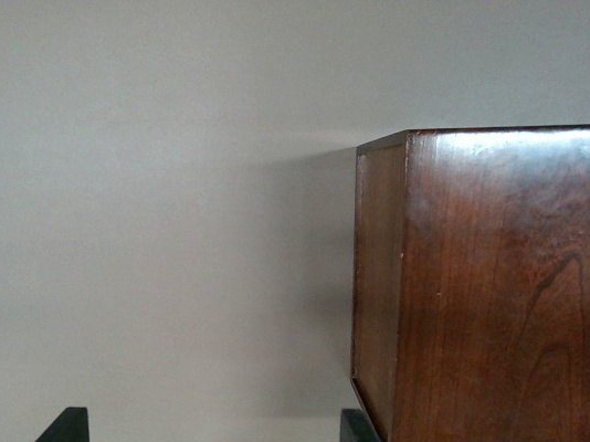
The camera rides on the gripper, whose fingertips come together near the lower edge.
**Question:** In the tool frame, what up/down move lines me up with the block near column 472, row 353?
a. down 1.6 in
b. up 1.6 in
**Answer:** a.

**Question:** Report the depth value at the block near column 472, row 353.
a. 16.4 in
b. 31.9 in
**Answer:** a.

